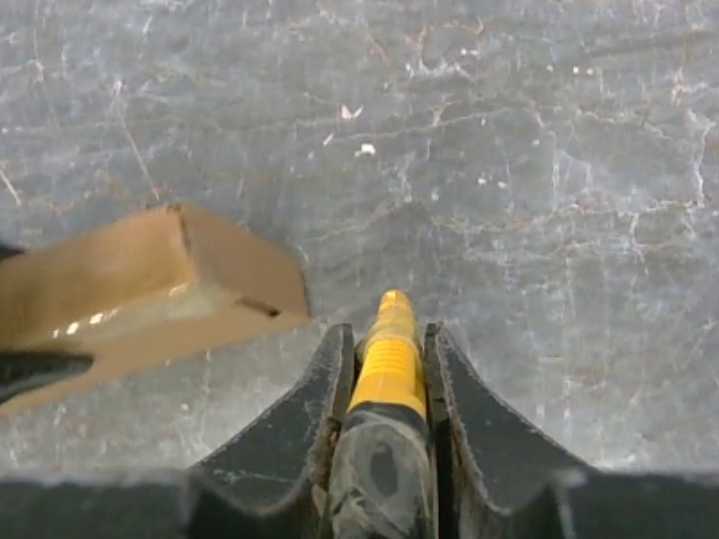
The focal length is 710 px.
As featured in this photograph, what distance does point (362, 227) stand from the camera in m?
0.370

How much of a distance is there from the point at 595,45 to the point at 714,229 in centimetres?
11.4

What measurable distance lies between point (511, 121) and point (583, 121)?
0.037 meters

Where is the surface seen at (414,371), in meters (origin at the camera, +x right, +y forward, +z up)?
(0.009, 0.116, -0.017)

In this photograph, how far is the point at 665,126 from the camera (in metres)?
0.344

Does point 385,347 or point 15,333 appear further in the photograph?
point 15,333

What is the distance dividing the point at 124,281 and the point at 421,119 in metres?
0.192

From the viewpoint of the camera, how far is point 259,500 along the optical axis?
0.068 metres

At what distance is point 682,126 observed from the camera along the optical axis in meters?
0.342

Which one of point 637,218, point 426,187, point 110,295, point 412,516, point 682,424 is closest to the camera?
point 412,516

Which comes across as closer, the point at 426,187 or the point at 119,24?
the point at 426,187

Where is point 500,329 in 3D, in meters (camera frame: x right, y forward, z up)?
(0.070, 0.342, -0.030)

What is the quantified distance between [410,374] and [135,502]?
8.2 cm

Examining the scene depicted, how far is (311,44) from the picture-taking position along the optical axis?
0.400 metres

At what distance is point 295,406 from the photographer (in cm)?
10.2

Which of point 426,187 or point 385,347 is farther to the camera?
point 426,187

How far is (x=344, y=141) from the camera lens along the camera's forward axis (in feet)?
1.255

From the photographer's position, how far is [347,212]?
0.373 meters

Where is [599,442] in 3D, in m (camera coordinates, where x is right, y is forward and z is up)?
(0.112, 0.321, -0.081)

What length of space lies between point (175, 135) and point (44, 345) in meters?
0.187

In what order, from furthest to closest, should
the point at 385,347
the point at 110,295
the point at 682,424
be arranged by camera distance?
the point at 682,424
the point at 110,295
the point at 385,347

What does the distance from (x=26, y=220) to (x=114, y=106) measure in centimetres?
8.3

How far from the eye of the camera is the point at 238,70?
0.407 meters
